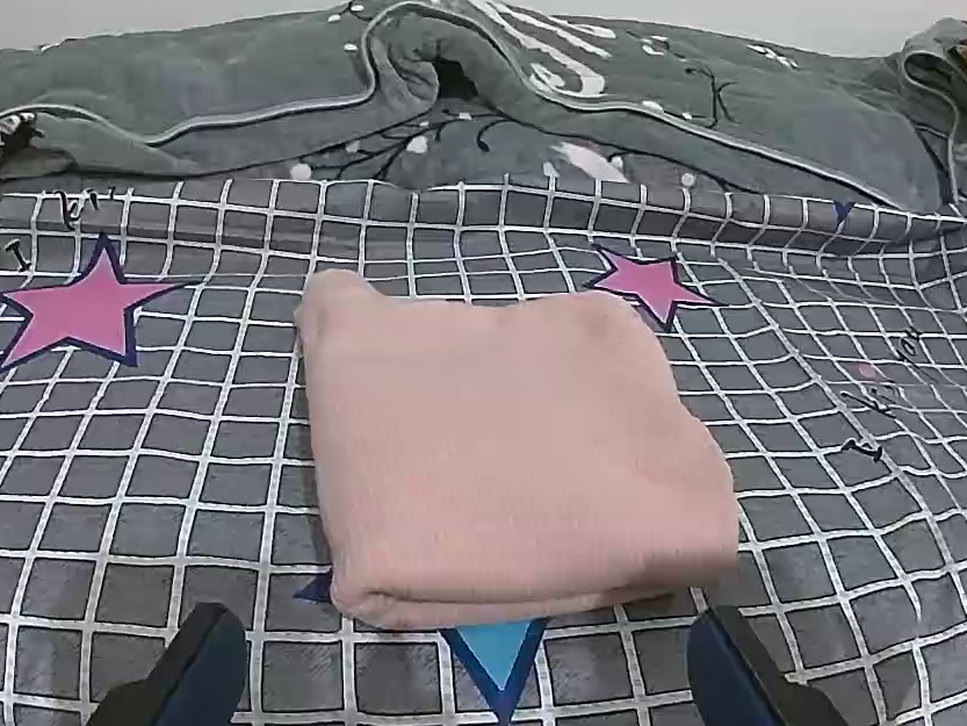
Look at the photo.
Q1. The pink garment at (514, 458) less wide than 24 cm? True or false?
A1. True.

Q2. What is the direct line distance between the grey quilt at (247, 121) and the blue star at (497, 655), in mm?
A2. 523

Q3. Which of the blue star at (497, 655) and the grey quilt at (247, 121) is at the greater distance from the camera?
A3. grey quilt

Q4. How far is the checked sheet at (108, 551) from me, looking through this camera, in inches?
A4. 12.8

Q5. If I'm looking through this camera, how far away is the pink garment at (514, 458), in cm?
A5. 32.3

